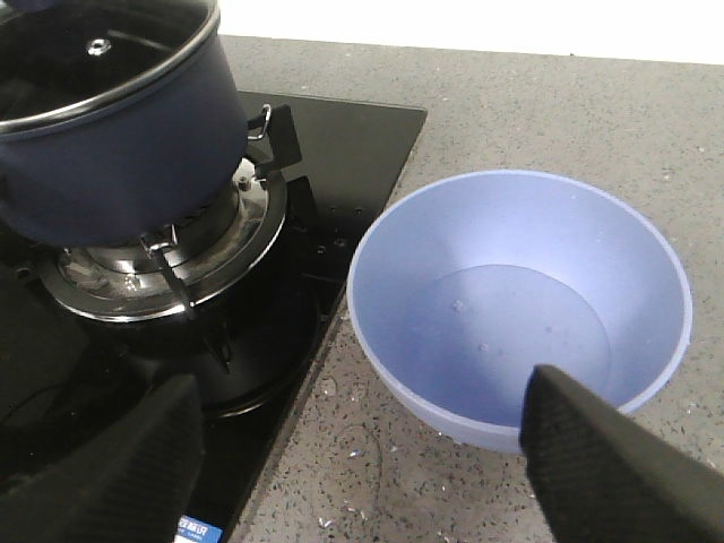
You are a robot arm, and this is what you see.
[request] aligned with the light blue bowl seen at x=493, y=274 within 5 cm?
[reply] Nope
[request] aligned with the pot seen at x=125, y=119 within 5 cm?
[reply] Nope
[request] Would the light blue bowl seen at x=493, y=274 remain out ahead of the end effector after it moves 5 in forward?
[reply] Yep
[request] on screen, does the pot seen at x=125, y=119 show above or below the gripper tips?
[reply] Above
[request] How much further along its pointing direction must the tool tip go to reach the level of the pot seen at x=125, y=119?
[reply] 6.4 in
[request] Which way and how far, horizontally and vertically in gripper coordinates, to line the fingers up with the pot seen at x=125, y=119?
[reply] 4.3 in left, 1.6 in up
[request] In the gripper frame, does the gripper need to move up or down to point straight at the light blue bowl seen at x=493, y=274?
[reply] Down
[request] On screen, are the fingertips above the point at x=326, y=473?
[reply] Yep
